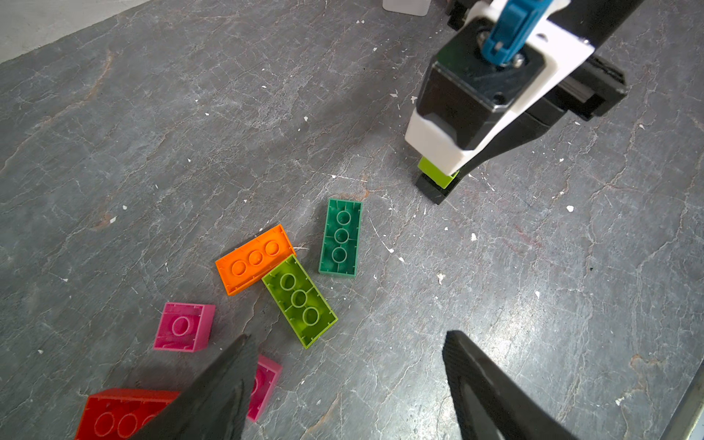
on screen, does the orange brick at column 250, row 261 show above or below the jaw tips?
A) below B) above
B)
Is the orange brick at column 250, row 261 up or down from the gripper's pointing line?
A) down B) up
A)
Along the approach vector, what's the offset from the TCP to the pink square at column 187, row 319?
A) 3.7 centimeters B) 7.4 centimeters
B)
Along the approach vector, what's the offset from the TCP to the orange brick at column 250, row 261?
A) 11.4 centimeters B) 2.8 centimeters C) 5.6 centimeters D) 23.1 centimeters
A)
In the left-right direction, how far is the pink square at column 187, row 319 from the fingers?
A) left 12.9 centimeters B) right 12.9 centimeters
A)
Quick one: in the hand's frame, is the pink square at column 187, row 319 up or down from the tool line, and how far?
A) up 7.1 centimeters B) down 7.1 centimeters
B)
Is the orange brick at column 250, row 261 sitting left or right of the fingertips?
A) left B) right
A)
